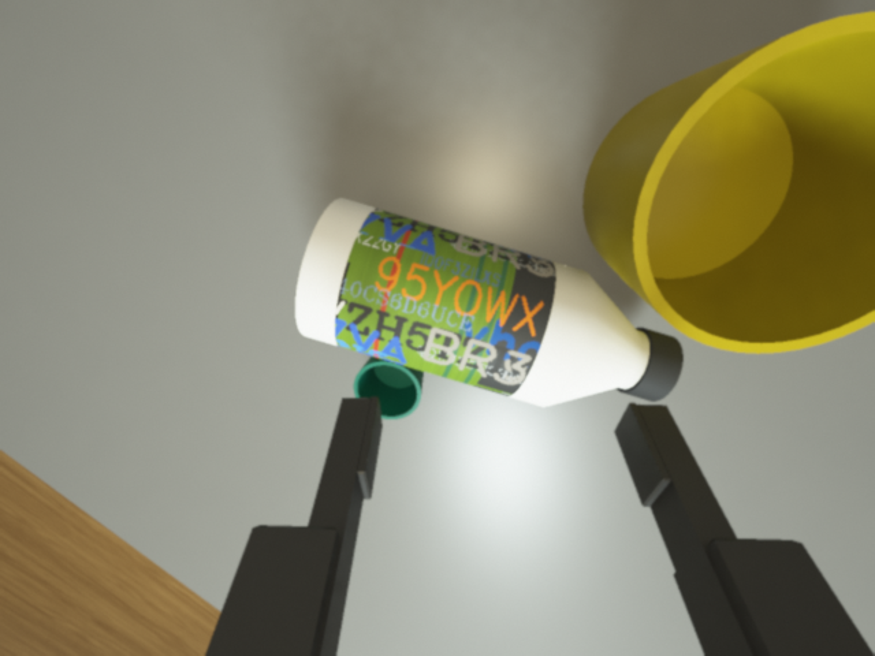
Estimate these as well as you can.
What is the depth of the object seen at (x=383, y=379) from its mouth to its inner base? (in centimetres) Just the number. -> 2.4
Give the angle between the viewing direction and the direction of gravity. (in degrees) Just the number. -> 25
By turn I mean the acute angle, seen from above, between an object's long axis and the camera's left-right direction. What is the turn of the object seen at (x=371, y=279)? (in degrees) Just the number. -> 15
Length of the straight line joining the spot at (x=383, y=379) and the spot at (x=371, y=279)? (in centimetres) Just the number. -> 9.6
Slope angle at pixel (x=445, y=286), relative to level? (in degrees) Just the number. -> 33
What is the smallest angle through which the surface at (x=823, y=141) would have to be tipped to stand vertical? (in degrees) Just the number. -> 2
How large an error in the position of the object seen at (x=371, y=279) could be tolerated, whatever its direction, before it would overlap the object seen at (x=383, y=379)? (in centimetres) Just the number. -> 0.8
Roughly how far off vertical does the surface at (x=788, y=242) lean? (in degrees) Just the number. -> 2
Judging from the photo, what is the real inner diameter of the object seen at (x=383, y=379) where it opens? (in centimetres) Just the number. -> 3.1
